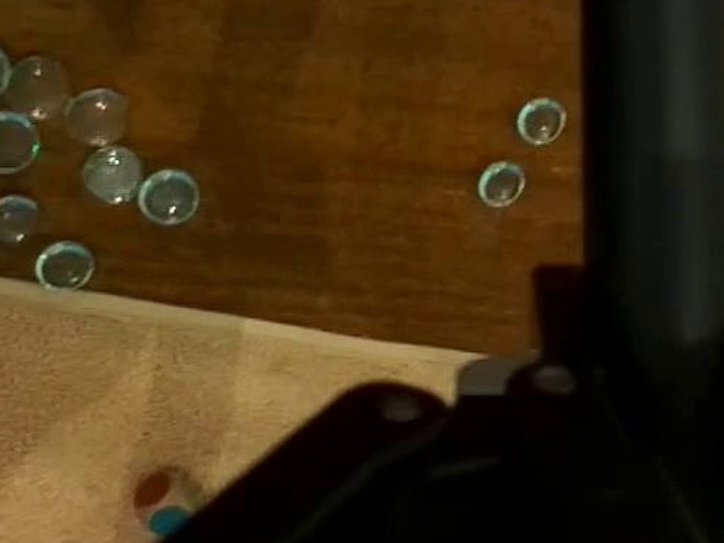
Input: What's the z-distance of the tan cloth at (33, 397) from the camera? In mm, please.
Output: 400
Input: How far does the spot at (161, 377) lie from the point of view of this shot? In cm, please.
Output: 41.4
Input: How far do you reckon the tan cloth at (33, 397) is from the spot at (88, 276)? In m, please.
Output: 0.052
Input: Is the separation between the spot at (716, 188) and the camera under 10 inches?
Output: Yes.
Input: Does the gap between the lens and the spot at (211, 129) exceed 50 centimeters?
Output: No.
